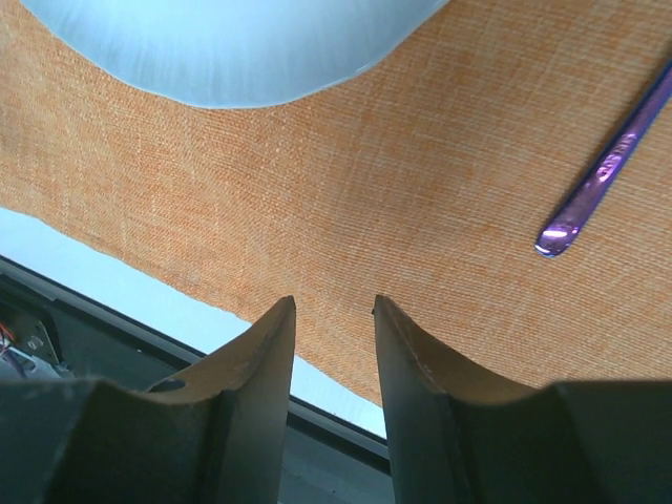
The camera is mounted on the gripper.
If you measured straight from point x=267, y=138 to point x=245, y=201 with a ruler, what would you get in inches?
About 1.4 inches
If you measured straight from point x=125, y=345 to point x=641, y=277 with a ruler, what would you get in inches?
About 13.9 inches
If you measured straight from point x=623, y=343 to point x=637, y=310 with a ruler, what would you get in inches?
About 0.7 inches
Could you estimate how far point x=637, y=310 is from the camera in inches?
About 6.2 inches
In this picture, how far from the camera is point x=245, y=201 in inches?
About 7.6 inches
